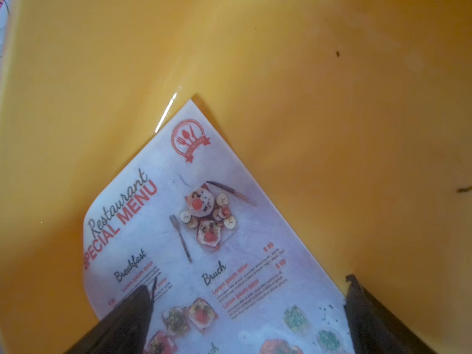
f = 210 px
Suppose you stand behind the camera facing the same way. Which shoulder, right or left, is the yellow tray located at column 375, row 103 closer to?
Right
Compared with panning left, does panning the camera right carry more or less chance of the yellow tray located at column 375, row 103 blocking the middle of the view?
More
